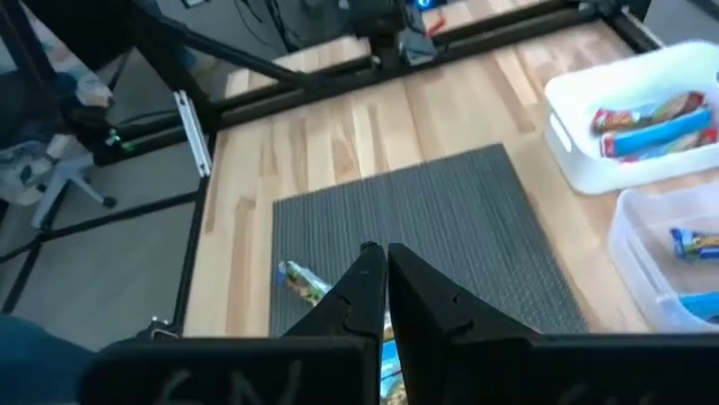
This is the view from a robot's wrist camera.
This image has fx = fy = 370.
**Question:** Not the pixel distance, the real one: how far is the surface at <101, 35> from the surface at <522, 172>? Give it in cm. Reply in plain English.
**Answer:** The 3D distance between the surface at <101, 35> and the surface at <522, 172> comes to 343 cm.

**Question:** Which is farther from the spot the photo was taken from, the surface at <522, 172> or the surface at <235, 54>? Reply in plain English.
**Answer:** Of the surface at <522, 172> and the surface at <235, 54>, the more distant from the viewpoint is the surface at <235, 54>.

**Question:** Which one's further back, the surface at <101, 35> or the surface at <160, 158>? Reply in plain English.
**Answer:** Of the two, the surface at <101, 35> and the surface at <160, 158>, the farther is the surface at <101, 35>.

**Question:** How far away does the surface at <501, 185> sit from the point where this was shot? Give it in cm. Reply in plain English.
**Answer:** The surface at <501, 185> lies at roughly 49 cm from the camera.

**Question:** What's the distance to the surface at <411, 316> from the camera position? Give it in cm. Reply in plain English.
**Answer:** From where the picture was taken, the surface at <411, 316> is about 8 cm away.

